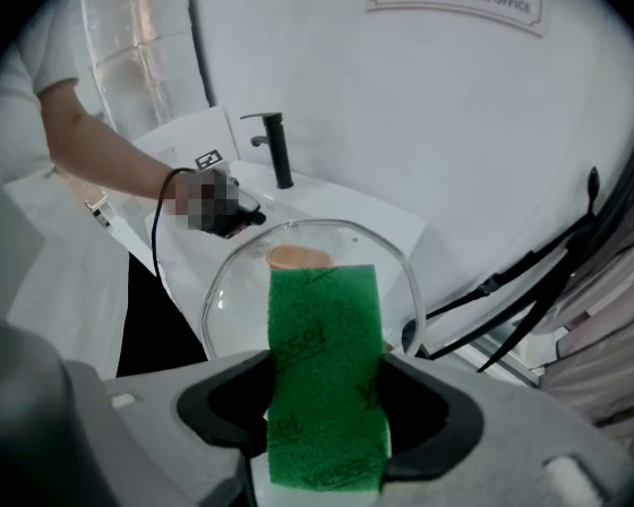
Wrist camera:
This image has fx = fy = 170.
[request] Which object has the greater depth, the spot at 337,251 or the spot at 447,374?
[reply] spot at 337,251
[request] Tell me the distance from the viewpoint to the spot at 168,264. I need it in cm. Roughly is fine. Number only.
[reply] 30
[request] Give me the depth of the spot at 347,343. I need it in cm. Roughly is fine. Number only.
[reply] 9
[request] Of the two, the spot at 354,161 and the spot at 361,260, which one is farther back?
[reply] spot at 354,161
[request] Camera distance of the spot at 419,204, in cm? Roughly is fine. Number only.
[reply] 31
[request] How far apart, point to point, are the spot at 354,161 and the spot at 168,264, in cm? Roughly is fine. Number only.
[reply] 46
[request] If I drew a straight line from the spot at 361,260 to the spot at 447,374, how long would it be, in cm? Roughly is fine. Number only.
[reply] 22
